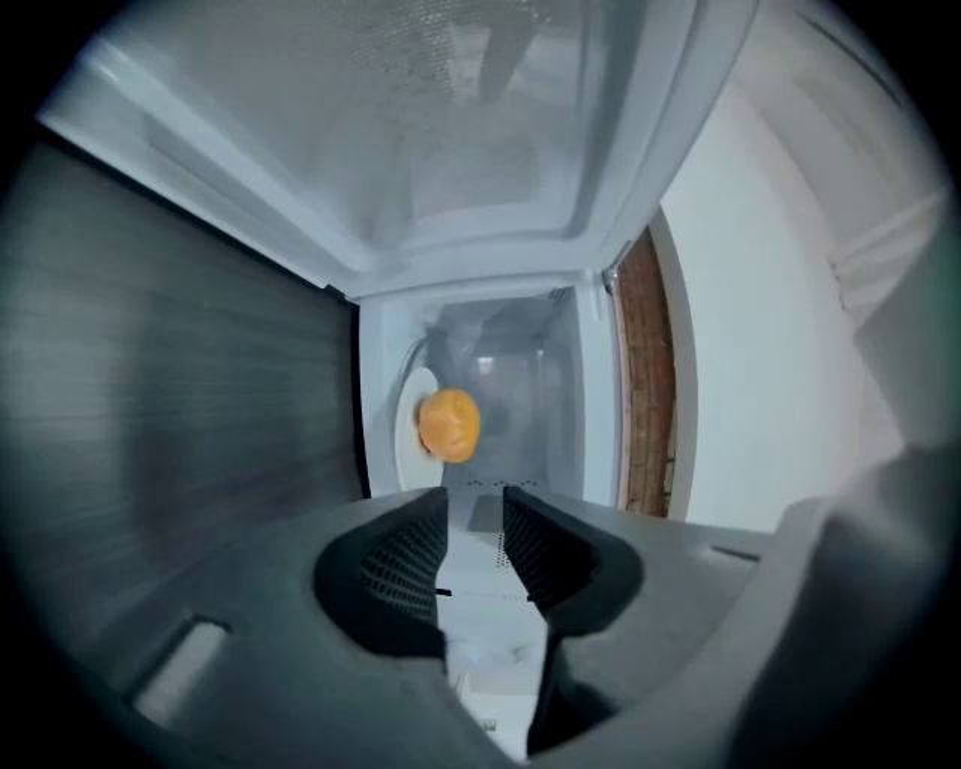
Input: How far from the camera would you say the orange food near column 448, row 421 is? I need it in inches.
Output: roughly 8.5 in
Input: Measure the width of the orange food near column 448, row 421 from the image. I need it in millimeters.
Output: roughly 63 mm
